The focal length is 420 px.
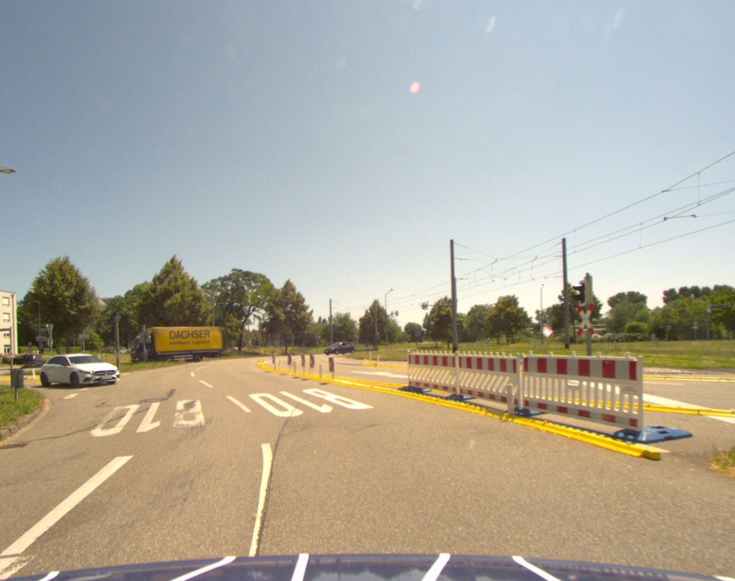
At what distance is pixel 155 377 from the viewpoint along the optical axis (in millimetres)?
19622

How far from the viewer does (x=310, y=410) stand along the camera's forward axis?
30.4ft

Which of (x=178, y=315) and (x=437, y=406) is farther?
(x=178, y=315)

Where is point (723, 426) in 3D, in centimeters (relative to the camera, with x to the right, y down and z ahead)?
(521, 207, 691)

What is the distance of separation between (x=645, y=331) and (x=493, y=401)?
278ft

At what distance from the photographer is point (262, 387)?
13.9m

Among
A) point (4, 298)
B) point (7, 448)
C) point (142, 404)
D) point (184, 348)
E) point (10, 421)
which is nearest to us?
point (7, 448)

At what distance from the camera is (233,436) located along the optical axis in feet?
22.6

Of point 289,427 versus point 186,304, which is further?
point 186,304

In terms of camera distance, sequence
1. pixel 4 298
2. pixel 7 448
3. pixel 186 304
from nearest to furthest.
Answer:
pixel 7 448 < pixel 186 304 < pixel 4 298

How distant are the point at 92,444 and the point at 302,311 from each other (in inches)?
2256

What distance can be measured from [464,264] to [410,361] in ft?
45.1

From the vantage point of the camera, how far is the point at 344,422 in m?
7.81

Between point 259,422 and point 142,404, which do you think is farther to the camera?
point 142,404

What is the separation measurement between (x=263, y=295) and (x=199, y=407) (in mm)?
53098

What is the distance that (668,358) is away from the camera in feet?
64.8

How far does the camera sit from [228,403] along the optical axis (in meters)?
10.6

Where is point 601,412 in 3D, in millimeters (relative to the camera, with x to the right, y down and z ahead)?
(4117, 2256, 8062)

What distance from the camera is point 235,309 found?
6352cm

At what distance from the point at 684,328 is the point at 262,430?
95215mm

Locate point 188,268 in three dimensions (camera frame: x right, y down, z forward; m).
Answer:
(-20.75, -2.57, 45.80)

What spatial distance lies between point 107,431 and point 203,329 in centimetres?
3509

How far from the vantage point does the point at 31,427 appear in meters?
7.77
